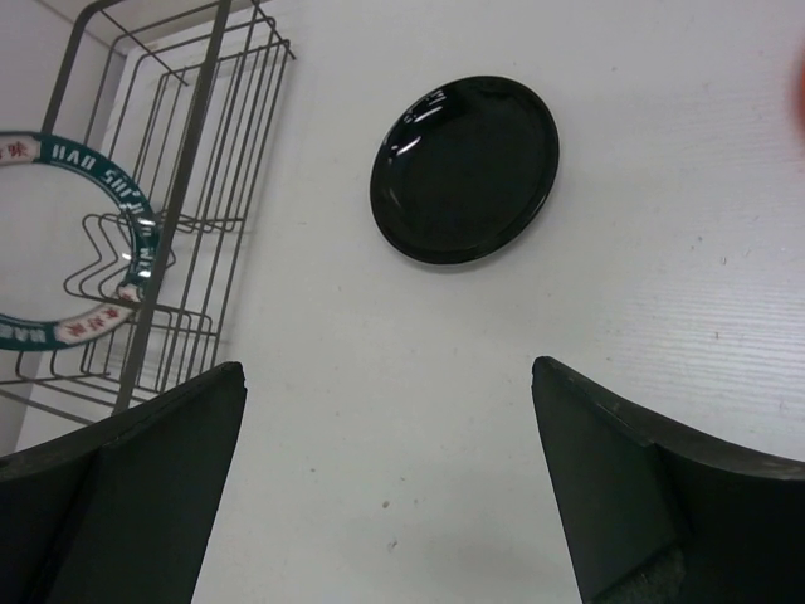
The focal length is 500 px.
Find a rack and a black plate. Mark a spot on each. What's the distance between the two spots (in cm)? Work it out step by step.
Rack: at (194, 107), depth ≈ 38.6 cm
Black plate: at (466, 166), depth ≈ 37.9 cm
Offset across the image ≈ 21.7 cm
Depth offset = 38.6 − 37.9 = 0.7 cm
Total distance = √(offset across the image² + depth offset²) = √(21.7² + 0.7²) = 21.7 cm
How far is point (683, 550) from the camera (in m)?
0.068
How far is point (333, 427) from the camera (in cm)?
38.9
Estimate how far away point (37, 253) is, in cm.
46.1
